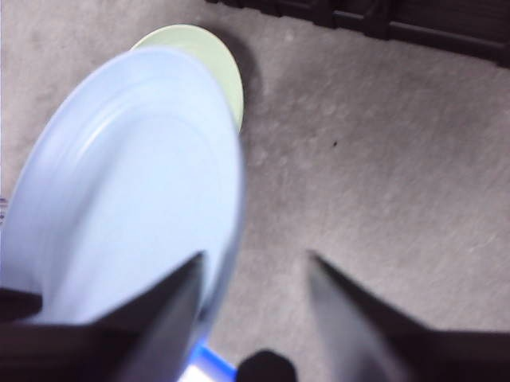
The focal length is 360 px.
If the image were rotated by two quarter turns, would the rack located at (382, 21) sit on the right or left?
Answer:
Left.
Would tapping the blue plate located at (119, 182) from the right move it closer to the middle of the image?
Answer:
No.
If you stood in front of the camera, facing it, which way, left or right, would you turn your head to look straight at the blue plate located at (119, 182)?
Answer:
Right.
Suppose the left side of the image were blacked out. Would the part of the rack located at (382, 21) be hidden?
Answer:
No.
